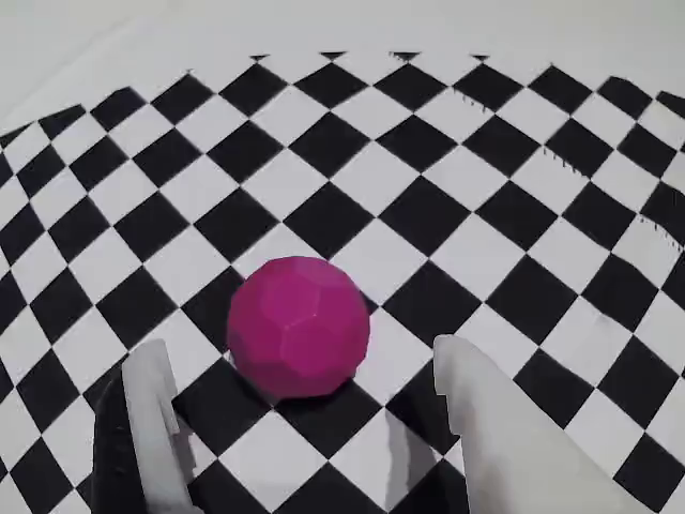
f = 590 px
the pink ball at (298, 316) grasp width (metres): 0.03
